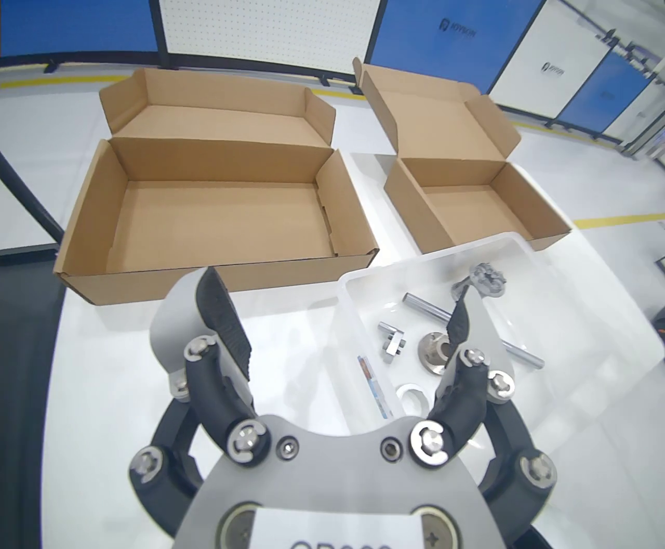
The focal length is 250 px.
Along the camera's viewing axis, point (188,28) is 134.5 cm out.
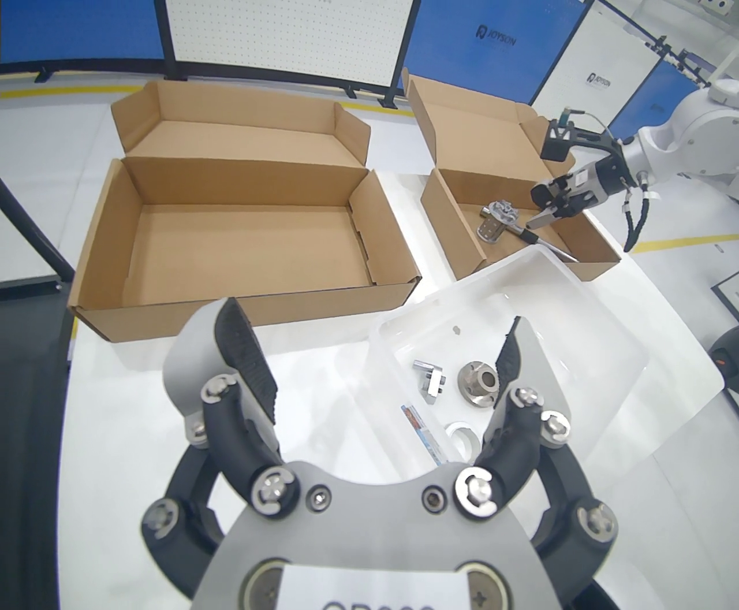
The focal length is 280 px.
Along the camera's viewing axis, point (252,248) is 37.2 cm out.
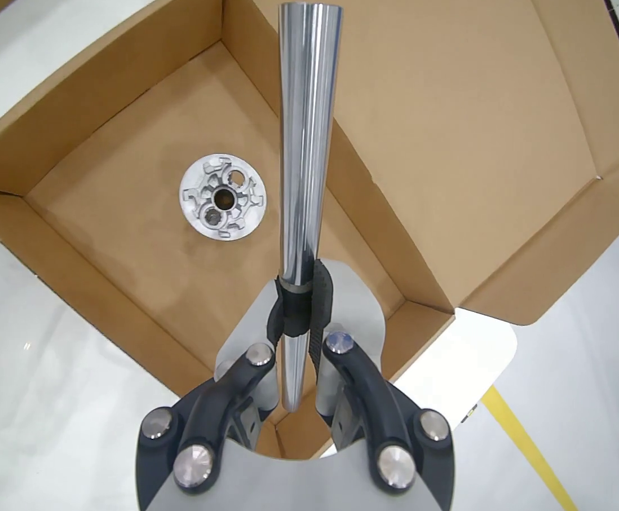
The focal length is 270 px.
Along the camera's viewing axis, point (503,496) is 126.4 cm out.
